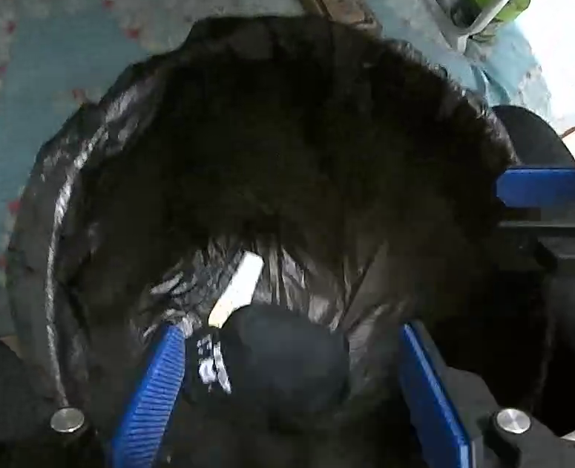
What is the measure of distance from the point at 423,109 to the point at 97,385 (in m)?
0.19

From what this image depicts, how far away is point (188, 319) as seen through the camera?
0.28 meters

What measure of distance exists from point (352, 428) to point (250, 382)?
6.7 centimetres

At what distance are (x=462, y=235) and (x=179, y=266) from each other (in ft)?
0.57

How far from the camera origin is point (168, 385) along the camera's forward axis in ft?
0.34

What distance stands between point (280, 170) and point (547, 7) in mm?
669

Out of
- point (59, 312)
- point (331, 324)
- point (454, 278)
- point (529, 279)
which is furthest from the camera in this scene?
point (331, 324)

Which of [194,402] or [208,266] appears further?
[208,266]

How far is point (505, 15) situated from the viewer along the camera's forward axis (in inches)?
17.64

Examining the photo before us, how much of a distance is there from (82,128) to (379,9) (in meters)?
0.40

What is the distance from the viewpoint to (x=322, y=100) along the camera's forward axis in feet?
0.72

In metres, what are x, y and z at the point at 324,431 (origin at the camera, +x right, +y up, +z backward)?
(0.022, -0.117, -0.252)

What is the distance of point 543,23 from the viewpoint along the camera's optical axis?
59.1 centimetres

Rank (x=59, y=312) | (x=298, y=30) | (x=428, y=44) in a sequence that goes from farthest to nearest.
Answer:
(x=428, y=44)
(x=298, y=30)
(x=59, y=312)

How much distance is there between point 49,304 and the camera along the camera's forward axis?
0.405 feet

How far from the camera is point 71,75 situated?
29.3 cm

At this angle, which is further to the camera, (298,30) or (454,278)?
(454,278)

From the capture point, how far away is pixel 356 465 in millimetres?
215

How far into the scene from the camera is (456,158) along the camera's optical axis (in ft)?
0.75

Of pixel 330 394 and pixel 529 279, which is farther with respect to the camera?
pixel 330 394

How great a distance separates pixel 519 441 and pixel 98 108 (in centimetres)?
15.2

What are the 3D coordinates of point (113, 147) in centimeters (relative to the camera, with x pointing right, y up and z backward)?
(-6.0, 2.9, -14.6)

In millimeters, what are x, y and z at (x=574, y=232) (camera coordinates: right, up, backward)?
(95, 0, -130)
